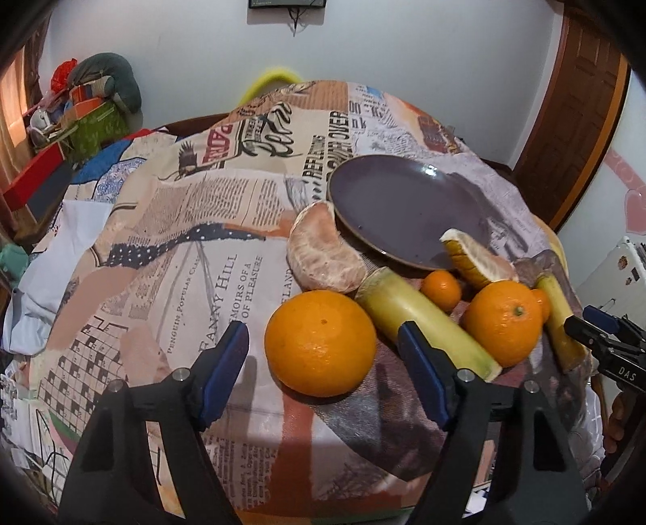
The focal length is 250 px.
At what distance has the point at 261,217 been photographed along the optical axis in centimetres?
23.4

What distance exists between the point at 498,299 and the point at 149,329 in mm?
254

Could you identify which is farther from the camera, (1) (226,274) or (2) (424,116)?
(2) (424,116)

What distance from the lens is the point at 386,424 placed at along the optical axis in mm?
120

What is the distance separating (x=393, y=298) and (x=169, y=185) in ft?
1.001

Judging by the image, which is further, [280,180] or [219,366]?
[280,180]

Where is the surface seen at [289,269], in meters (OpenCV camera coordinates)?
(-0.027, 0.007, 0.192)

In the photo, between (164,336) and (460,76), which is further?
(460,76)

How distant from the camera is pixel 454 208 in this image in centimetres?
27.6

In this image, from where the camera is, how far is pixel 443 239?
0.640 feet

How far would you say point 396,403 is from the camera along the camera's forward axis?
130mm

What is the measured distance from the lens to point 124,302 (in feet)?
0.534

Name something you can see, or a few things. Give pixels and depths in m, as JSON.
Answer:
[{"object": "pomelo wedge", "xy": [477, 259], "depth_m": 0.180}, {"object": "small mandarin", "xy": [441, 284], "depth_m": 0.171}, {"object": "yellow-green stalk", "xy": [424, 319], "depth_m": 0.145}, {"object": "cloth-covered table", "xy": [202, 250], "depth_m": 0.190}, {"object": "purple plate", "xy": [408, 210], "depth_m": 0.265}]

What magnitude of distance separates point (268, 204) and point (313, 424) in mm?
204

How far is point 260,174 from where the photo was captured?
269 mm

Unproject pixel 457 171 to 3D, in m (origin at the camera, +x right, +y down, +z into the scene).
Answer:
(0.223, -0.148, 0.354)

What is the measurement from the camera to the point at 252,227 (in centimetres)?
22.0

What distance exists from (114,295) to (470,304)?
12.01 inches
